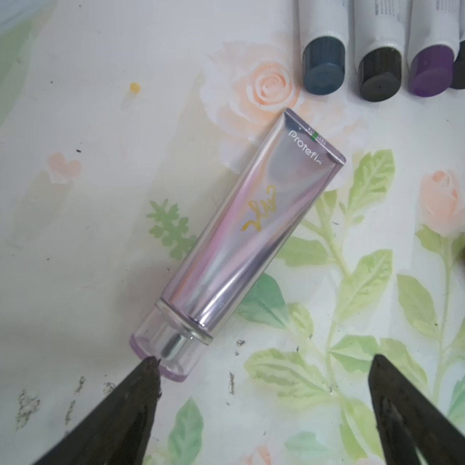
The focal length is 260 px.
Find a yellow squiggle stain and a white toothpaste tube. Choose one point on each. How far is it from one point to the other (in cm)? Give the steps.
Yellow squiggle stain: pixel (269, 204), depth ≈ 15.0 cm
White toothpaste tube: pixel (323, 15), depth ≈ 16.2 cm
Difference in the image plane ≈ 11.6 cm
Depth difference = 16.2 - 15.0 = 1.2 cm
Distance = sqrt(difference in the image plane^2 + depth difference^2) = sqrt(11.6^2 + 1.2^2) = 11.7 cm
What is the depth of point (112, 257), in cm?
14.2
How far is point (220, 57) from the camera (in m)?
0.167
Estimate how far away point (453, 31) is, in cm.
18.1
